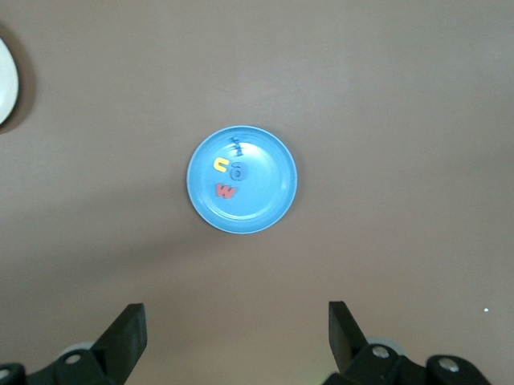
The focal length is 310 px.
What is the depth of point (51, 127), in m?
0.54
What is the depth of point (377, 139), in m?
0.59
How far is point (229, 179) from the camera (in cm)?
57.8
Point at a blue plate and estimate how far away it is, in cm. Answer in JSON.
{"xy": [242, 172], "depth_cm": 57.8}
